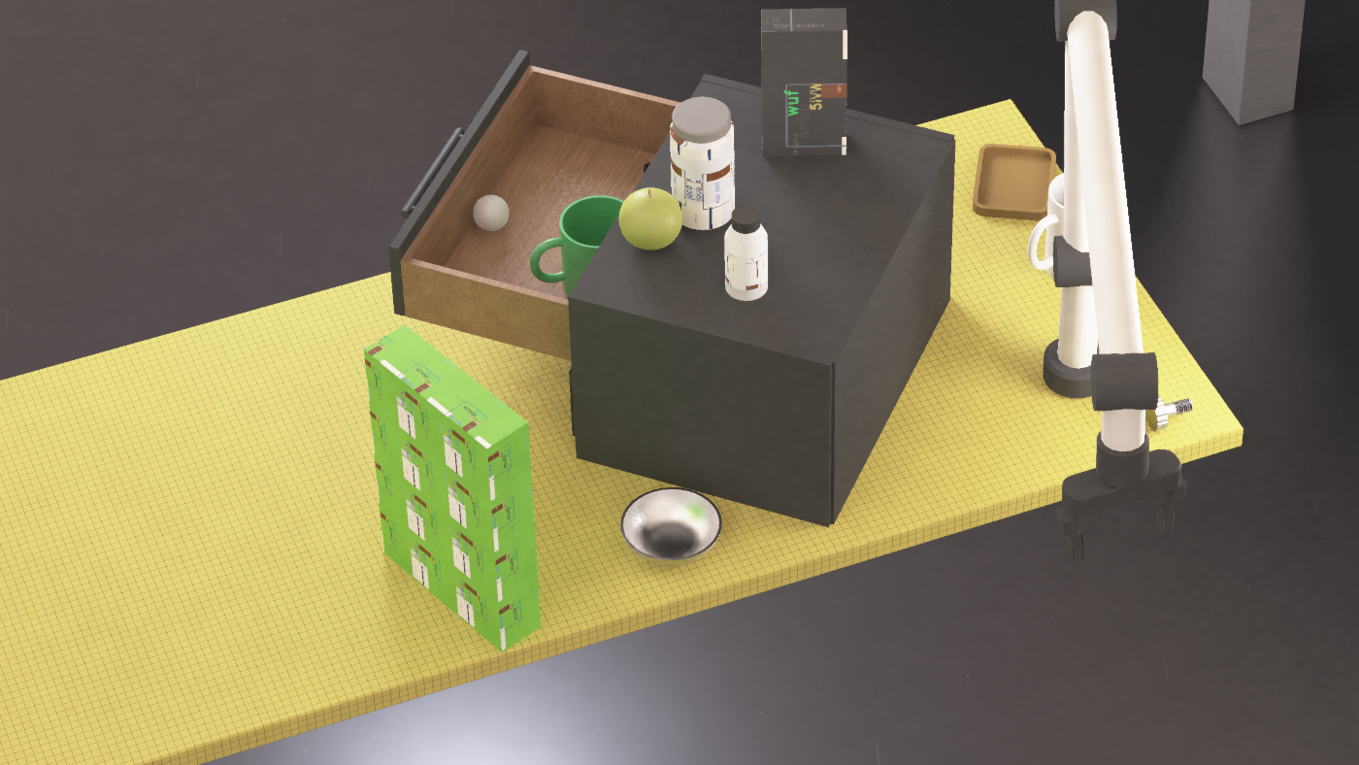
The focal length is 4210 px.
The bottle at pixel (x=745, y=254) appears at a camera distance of 4.32 m.
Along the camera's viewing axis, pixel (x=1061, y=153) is 6.00 m out.
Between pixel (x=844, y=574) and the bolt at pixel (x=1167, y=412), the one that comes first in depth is the bolt at pixel (x=1167, y=412).
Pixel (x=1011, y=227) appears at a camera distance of 4.80 m.
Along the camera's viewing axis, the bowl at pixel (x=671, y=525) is 4.46 m out.
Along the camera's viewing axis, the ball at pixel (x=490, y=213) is 4.59 m out.
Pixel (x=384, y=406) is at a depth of 4.27 m.
